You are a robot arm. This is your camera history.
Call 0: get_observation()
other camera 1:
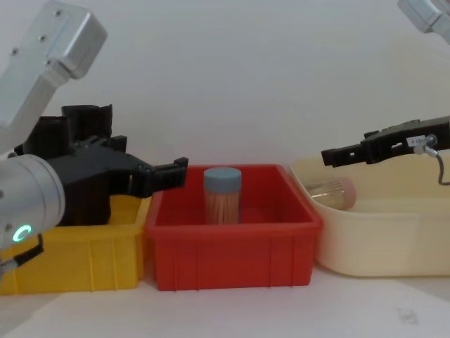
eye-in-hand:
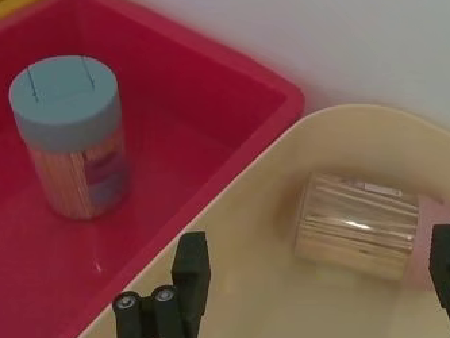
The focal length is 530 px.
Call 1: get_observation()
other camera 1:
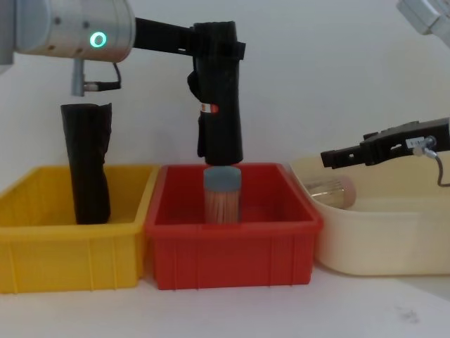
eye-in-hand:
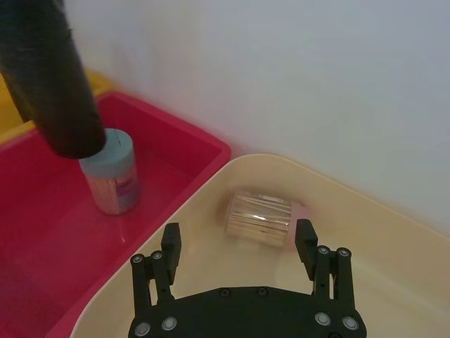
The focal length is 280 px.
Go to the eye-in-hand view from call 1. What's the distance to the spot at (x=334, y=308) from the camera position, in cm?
approximately 10.2 cm
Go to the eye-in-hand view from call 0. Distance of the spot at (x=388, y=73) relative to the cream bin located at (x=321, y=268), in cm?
approximately 11.2 cm
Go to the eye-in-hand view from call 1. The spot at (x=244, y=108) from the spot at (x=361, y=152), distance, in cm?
approximately 11.7 cm
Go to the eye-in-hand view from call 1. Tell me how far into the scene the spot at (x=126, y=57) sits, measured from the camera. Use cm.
approximately 32.3 cm
